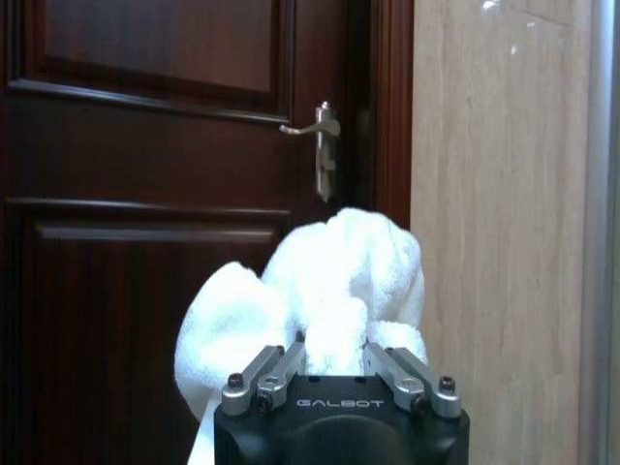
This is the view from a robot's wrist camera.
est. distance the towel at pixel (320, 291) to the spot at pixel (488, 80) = 0.633 m
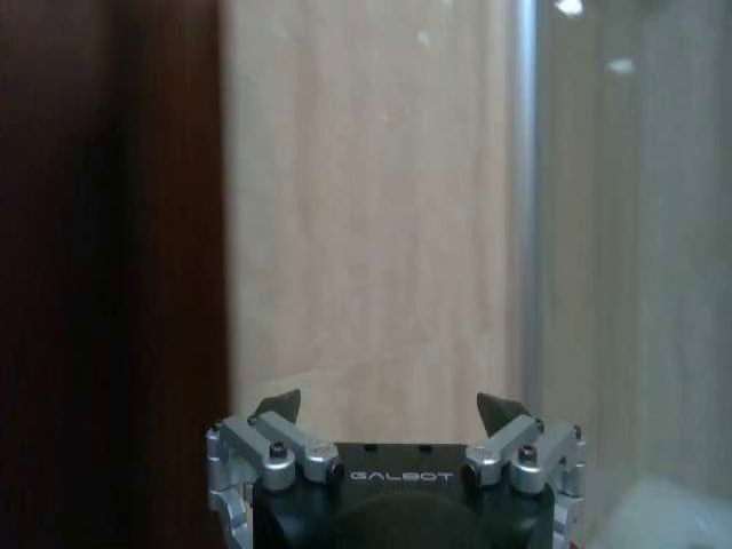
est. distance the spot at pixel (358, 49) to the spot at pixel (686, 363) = 0.541 m
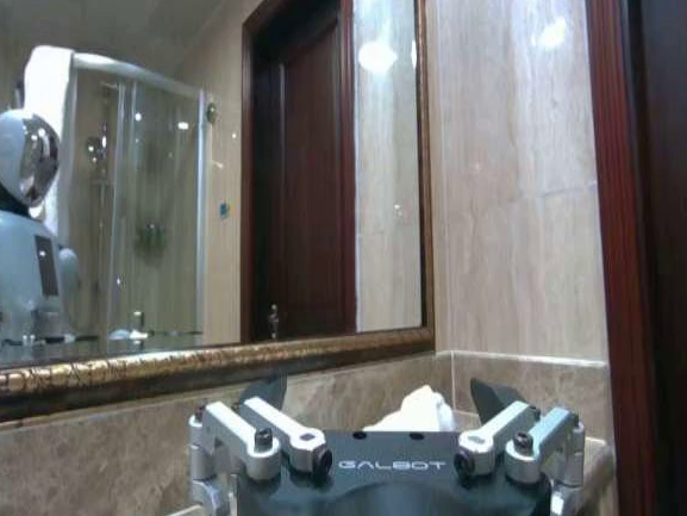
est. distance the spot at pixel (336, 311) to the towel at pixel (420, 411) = 0.902 m
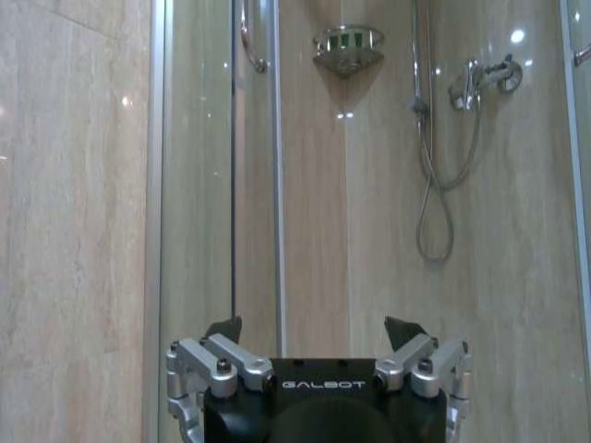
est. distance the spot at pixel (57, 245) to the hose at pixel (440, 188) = 1.164 m
